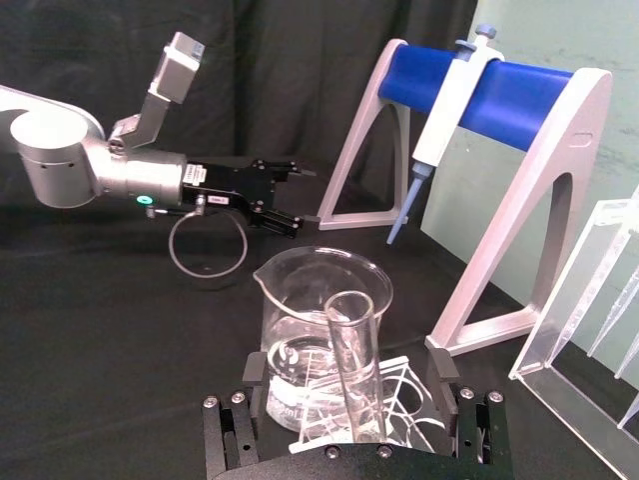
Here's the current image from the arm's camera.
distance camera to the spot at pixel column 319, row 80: 33 inches
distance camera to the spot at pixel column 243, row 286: 18 inches
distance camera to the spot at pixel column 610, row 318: 12 inches
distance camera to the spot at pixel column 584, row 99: 12 inches
